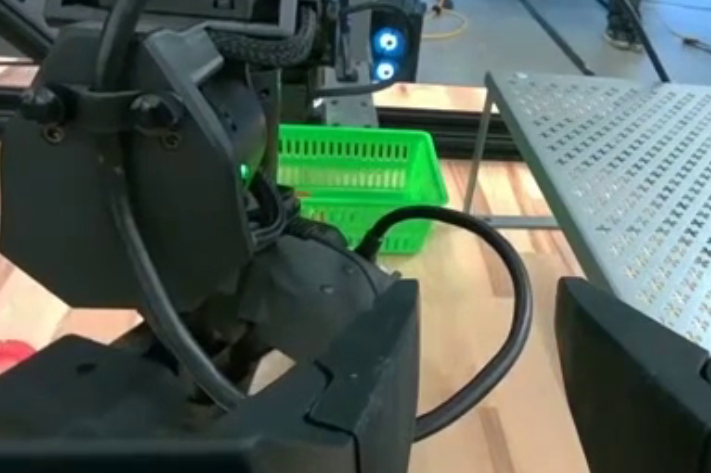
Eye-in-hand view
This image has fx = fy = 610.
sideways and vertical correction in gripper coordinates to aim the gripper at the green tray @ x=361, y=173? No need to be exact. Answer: Left: 8 cm; down: 10 cm
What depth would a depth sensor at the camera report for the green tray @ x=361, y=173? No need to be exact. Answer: 53 cm
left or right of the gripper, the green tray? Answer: Left
